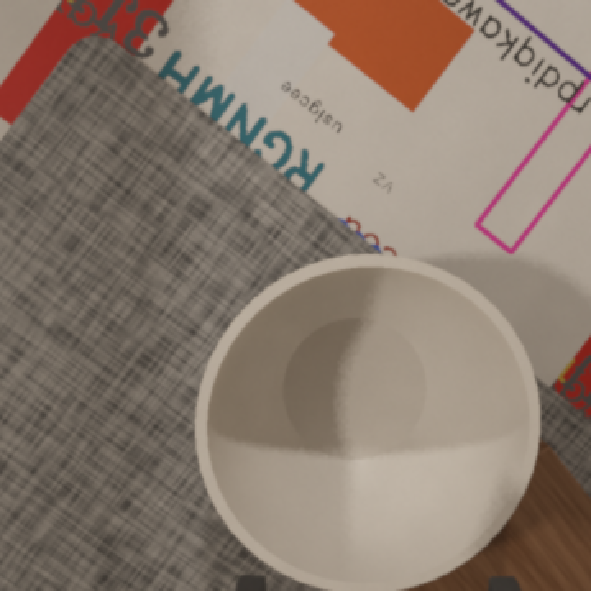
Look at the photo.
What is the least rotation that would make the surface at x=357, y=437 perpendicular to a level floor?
90°
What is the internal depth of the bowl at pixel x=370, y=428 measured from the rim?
0.05 metres
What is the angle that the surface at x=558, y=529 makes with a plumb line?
90°
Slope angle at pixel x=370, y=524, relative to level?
64°
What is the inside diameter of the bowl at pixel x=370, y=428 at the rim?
0.10 metres
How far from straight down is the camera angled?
6°
